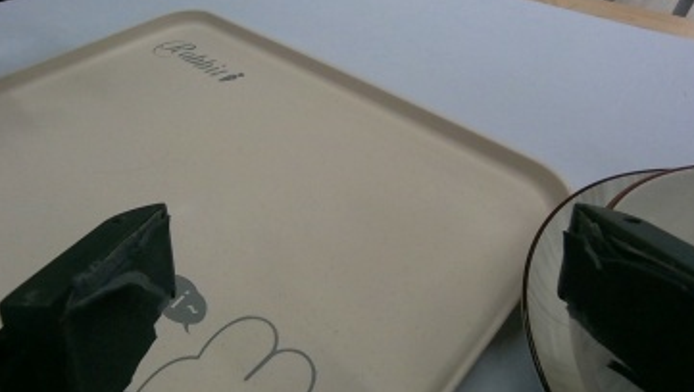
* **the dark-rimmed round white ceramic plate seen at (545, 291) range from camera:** 16.1 cm
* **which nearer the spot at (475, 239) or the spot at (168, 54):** the spot at (475, 239)
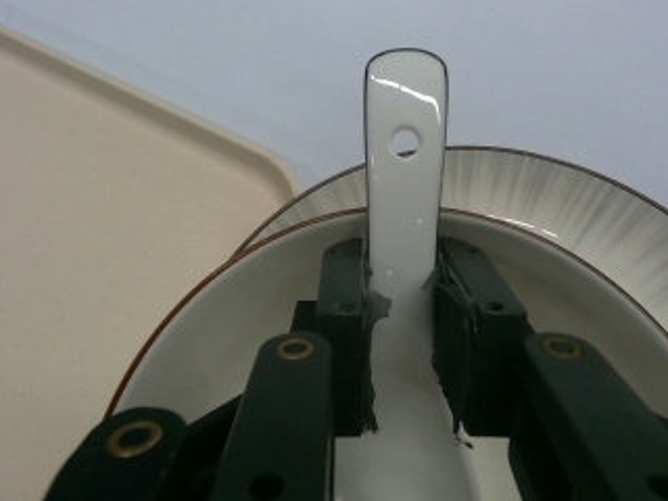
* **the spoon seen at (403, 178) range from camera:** 8.6 cm
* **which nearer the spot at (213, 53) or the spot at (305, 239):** the spot at (305, 239)
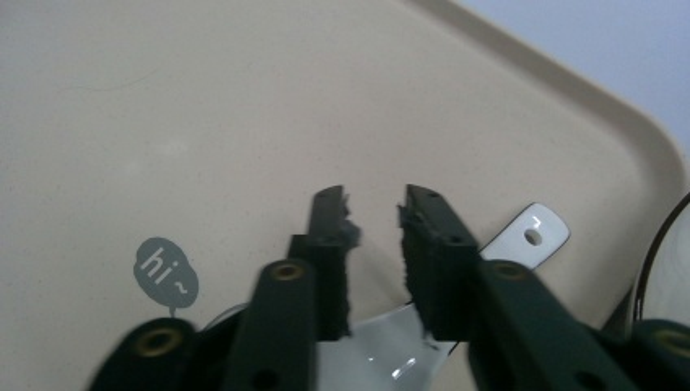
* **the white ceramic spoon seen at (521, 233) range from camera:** 13.2 cm
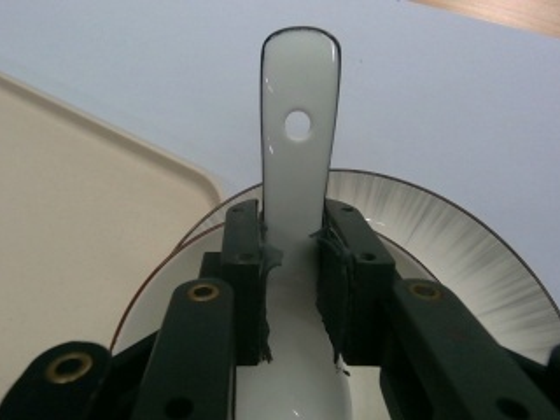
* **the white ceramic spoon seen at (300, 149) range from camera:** 8.7 cm
